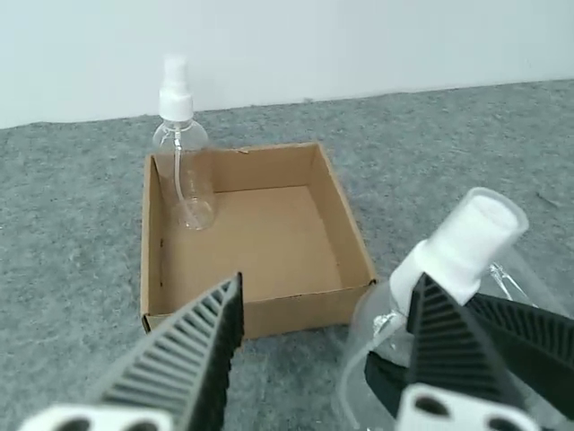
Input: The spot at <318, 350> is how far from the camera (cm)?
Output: Roughly 32.2 centimeters.
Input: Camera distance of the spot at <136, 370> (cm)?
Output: Roughly 8.5 centimeters.
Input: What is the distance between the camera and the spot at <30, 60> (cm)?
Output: Roughly 45.8 centimeters.
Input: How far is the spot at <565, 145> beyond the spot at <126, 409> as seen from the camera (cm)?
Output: Roughly 45.7 centimeters.
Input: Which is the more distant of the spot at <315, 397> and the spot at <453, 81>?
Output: The spot at <453, 81>.
